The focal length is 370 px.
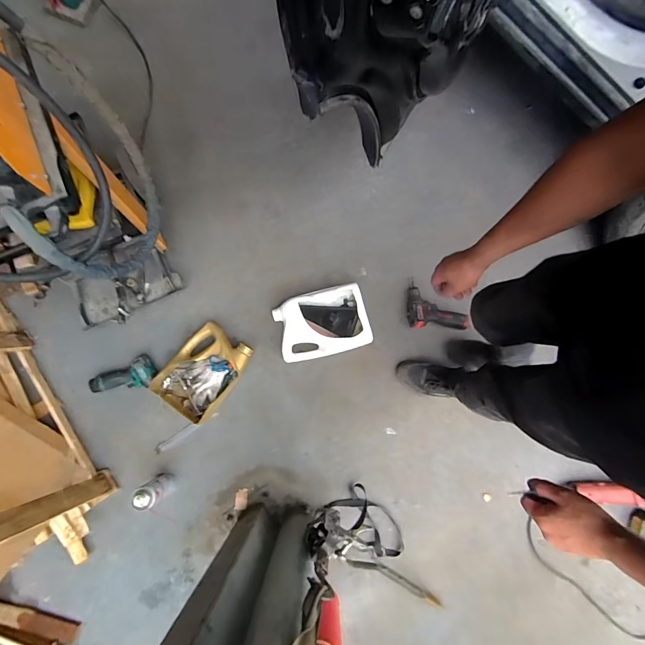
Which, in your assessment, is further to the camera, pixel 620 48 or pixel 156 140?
pixel 156 140

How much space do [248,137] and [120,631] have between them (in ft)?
5.755

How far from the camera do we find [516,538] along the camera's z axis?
1.158 metres

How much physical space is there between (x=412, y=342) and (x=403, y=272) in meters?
0.250

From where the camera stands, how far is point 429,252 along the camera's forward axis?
1311 mm

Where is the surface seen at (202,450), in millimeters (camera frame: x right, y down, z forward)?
(-392, 417, 1202)

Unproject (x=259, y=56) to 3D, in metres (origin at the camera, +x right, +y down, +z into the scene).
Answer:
(-0.230, -0.965, 1.335)

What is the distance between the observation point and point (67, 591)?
3.790 ft

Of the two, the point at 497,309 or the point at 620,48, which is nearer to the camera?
the point at 497,309

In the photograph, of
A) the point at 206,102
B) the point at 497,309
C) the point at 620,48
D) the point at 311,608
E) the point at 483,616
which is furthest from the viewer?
the point at 206,102

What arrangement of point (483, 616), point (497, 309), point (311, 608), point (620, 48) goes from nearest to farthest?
point (311, 608)
point (497, 309)
point (620, 48)
point (483, 616)

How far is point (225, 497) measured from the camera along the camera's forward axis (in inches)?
46.68

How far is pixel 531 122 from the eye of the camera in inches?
55.46

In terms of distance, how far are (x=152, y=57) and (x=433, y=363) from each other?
5.075 ft

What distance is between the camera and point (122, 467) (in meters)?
1.214

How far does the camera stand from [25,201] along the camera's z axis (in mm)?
696

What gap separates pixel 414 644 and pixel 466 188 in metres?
1.517

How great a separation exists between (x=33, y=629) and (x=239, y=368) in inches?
38.59

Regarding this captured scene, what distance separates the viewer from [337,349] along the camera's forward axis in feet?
3.952

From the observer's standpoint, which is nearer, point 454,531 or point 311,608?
point 311,608

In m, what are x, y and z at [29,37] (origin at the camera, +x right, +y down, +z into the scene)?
(-0.553, -0.539, 0.695)

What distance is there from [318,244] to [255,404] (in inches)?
23.58

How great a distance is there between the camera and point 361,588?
1.140 metres
